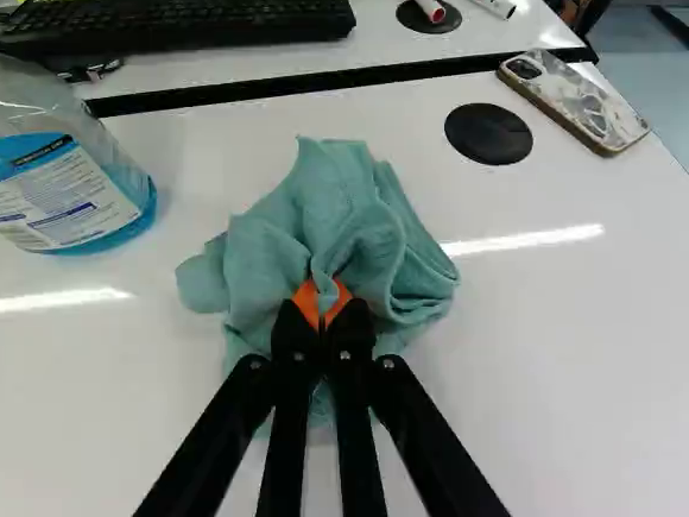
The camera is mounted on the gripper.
Suppose the camera sits at the origin with axes x forward, y left, z up. Where, in cm, is the phone?
(30.7, -28.5, 15.5)
